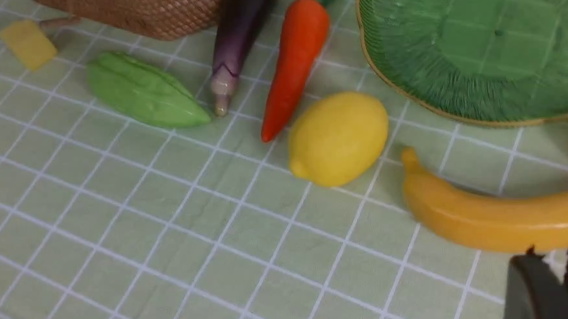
| the point at (341, 17) camera depth | 22.3 in |
| the point at (52, 216) compared to the point at (457, 301), nearer | the point at (457, 301) |
| the point at (76, 205) camera distance | 20.7 in |
| the point at (19, 41) observed depth | 23.7 in |
| the point at (464, 67) camera range | 19.9 in |
| the point at (68, 182) observed depth | 21.3 in |
| 3D distance between the point at (19, 41) and the point at (68, 182) | 6.5 in |
